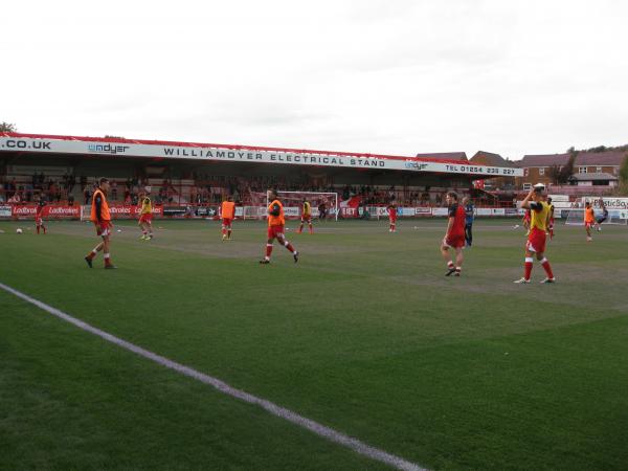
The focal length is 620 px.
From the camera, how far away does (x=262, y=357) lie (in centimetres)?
620

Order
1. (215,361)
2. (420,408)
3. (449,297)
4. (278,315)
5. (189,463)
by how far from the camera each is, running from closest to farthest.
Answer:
(189,463) < (420,408) < (215,361) < (278,315) < (449,297)

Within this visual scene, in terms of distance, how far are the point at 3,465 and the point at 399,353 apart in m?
3.91

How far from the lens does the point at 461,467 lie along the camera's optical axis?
12.4ft

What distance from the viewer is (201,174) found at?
5544 centimetres

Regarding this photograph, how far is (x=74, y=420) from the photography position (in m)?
4.42

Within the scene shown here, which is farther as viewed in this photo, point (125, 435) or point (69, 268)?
point (69, 268)

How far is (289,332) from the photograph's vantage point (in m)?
7.36

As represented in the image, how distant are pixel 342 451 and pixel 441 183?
2651 inches

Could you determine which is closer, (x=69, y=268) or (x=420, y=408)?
(x=420, y=408)

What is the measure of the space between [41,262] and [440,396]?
479 inches

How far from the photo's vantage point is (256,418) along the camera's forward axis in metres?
4.55

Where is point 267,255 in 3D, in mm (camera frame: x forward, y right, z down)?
(15352, -1160, 508)

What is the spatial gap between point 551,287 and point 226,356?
25.4 ft

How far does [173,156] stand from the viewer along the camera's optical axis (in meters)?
48.6

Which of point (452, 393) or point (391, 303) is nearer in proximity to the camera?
point (452, 393)

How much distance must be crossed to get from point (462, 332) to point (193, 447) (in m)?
4.34

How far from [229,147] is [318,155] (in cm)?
799

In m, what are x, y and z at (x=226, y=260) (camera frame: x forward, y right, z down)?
(16.12, -2.29, 0.64)

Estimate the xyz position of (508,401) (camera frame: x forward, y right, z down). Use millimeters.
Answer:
(4988, 1571, 1342)

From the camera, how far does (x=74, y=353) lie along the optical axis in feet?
20.3

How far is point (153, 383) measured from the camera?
5.30m

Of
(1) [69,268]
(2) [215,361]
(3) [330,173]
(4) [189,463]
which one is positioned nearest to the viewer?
(4) [189,463]
